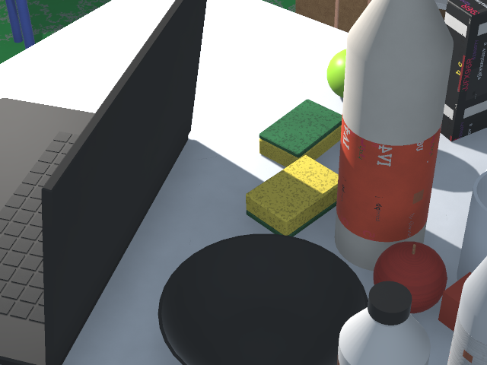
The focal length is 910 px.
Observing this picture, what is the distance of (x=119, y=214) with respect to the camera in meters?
0.843

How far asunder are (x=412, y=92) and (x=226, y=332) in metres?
0.270

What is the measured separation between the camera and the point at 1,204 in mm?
949

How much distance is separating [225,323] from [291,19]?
1.790 feet

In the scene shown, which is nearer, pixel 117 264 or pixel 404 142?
pixel 404 142

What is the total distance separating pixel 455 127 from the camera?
1.019m

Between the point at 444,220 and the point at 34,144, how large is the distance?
1.494 ft

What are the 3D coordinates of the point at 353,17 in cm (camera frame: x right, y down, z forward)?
(31.4, -47.0, 261.2)

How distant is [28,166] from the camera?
0.995m

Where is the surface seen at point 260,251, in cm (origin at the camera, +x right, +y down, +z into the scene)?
(1.6, 6.5, 85.7)

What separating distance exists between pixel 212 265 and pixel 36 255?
179mm

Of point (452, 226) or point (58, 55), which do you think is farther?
point (58, 55)

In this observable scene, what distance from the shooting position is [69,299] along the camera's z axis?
2.508 ft

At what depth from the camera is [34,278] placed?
2.841 feet

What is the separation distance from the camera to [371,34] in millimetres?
736

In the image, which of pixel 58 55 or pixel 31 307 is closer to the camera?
pixel 31 307

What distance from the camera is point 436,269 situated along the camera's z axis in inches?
31.86

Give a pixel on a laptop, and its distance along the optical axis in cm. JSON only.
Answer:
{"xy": [87, 188], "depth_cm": 71.9}
